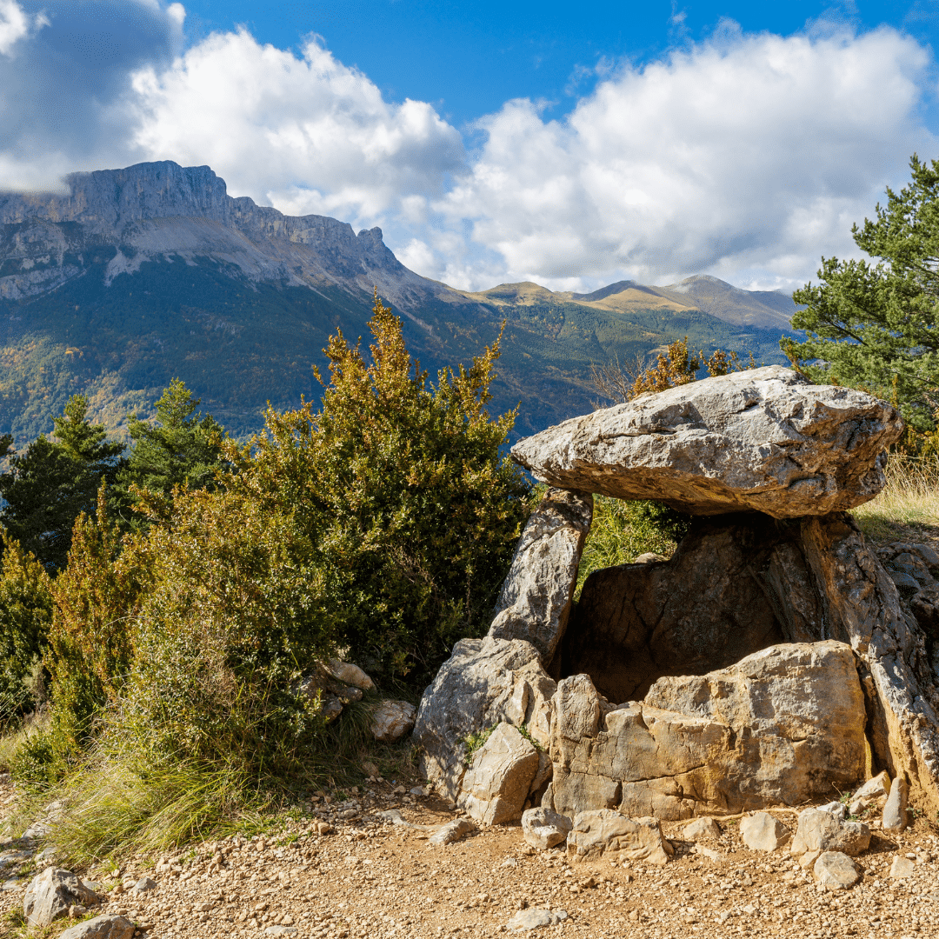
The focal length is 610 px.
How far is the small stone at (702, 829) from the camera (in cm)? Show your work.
Opposite edges: (682, 830), (719, 827)
Physical size ≈ 28.7 cm
Size in the image = √((719 - 682)² + (830 - 827)²) = 37 px
Depth = focal length · physical size / size in the image = 610 · 28.7 / 37 = 473.2 cm
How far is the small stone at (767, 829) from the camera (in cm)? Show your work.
Opposite edges: (740, 831), (789, 831)
Physical size ≈ 36.6 cm
Size in the image = 789 - 740 = 49 px
Depth = focal length · physical size / size in the image = 610 · 36.6 / 49 = 455.6 cm
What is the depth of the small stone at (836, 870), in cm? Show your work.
Opposite edges: (813, 874), (860, 874)
Physical size ≈ 30.4 cm
Size in the image = 860 - 813 = 47 px
Depth = focal length · physical size / size in the image = 610 · 30.4 / 47 = 394.6 cm
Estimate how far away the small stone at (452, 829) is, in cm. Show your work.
Opposite edges: (428, 842), (472, 823)
Physical size ≈ 37.6 cm
Size in the image = √((472 - 428)² + (842 - 823)²) = 48 px
Depth = focal length · physical size / size in the image = 610 · 37.6 / 48 = 477.8 cm
